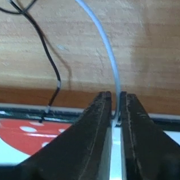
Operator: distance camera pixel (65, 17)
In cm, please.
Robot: 16.8 centimetres.
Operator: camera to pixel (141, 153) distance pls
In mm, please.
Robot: 82 millimetres.
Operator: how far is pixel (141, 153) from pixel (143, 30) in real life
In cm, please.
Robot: 8.8 centimetres.
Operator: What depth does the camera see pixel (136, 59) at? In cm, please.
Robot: 16.7 centimetres.
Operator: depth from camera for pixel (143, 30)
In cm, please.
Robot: 15.9 centimetres.
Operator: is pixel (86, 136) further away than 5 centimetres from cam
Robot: Yes.
